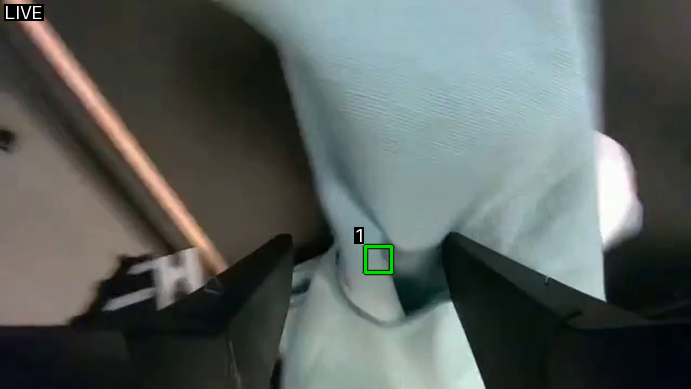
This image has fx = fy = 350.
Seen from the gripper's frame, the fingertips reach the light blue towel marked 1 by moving 0 mm left, 1 mm down and 2 mm back.
